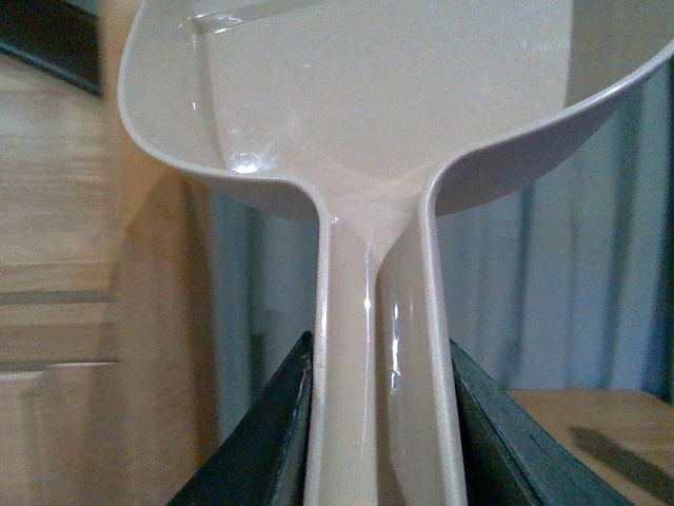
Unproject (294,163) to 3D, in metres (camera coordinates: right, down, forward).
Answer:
(-0.020, -0.045, 0.200)

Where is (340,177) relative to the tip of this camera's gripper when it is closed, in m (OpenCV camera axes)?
(-0.007, -0.058, 0.088)

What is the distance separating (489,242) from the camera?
747mm

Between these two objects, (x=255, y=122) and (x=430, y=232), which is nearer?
(x=430, y=232)

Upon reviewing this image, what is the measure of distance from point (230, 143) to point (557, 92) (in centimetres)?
15.2

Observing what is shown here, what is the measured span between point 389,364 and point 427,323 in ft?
0.059

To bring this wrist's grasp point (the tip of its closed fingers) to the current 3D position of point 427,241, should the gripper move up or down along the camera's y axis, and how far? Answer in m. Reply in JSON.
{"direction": "up", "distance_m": 0.025}

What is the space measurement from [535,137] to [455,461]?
0.237ft

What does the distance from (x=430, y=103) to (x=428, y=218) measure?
0.390 feet

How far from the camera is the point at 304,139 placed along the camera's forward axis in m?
0.204

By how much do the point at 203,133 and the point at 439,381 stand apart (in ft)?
0.601

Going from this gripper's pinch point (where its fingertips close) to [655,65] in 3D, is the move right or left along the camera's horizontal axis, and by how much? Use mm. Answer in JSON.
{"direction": "right", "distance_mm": 65}

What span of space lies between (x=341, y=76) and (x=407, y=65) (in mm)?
32

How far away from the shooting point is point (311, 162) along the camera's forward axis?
19.7 centimetres

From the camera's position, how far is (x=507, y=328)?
77.0 centimetres

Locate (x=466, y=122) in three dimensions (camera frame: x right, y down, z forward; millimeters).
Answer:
(56, -59, 182)

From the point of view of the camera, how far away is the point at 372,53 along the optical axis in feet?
0.677

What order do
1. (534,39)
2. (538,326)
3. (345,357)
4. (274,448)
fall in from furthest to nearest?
(538,326), (534,39), (345,357), (274,448)

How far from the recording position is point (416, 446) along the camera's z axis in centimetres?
7.8

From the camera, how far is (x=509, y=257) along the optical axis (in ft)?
2.460

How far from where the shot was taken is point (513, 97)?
0.587ft

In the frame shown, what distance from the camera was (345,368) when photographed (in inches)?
3.41

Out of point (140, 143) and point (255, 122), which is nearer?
point (140, 143)

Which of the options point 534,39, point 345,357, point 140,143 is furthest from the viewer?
point 534,39

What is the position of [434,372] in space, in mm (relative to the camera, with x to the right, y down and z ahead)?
(18, 21, 77)

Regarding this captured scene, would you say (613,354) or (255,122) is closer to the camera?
(255,122)

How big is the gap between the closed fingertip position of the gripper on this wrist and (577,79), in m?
0.146
